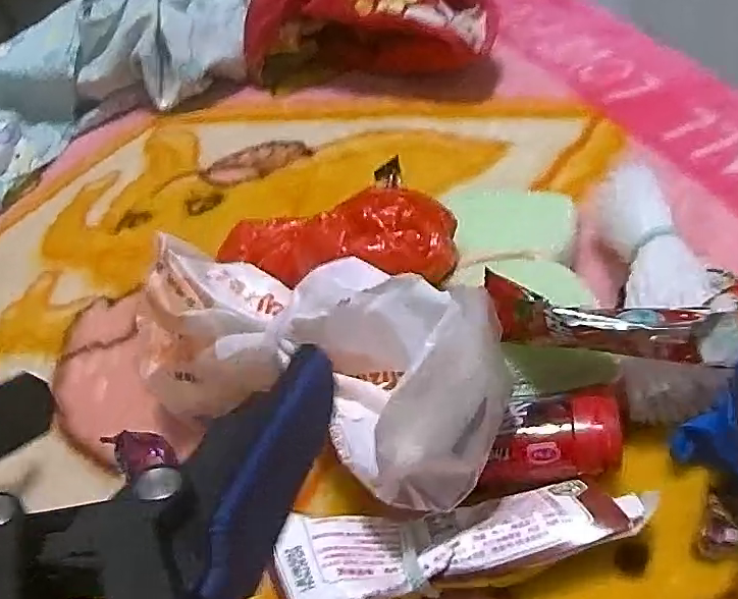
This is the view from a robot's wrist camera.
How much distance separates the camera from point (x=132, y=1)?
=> About 54.7 centimeters.
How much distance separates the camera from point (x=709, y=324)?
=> About 18.6 centimeters.
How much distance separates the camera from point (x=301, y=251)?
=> About 24.6 centimeters.
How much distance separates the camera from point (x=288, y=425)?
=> About 10.6 centimeters.
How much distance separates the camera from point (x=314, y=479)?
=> About 24.6 centimeters.
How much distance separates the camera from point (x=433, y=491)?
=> About 17.8 centimeters.
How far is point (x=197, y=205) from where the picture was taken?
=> About 41.3 centimeters.
